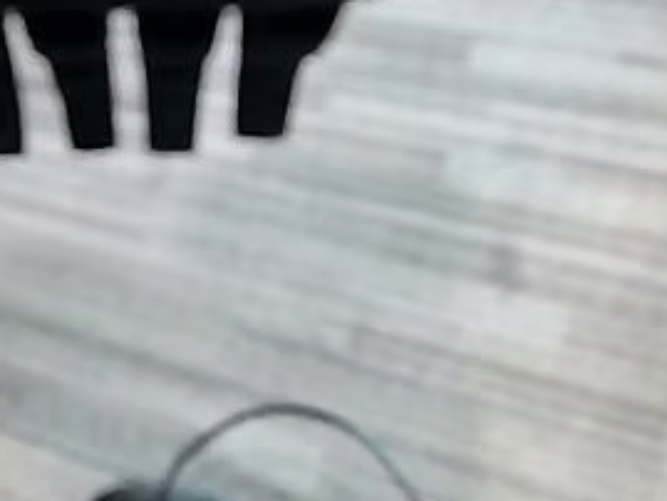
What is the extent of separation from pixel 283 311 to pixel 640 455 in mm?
250

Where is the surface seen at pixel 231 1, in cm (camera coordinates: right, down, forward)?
(-0.9, -2.3, 6.6)

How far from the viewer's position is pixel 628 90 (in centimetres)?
63.0

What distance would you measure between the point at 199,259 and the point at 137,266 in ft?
0.18

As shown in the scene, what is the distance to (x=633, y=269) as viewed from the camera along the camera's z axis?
0.60 metres

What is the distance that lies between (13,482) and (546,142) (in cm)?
49.5

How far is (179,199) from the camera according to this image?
0.63 m

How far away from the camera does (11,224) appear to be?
62.9cm

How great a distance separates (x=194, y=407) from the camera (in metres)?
0.59

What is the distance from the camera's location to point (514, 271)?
0.60 m

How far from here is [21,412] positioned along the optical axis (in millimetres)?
590

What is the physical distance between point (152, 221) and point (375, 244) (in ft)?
0.61

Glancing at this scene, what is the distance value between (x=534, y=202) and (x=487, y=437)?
17.6 centimetres

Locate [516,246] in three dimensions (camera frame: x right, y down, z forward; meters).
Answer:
(0.130, -0.006, 0.606)

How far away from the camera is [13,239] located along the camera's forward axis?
0.62 m

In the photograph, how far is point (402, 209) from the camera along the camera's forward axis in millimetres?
617

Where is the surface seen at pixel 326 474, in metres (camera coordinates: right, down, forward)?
(-0.010, 0.159, 0.573)

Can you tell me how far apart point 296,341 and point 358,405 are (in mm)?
63
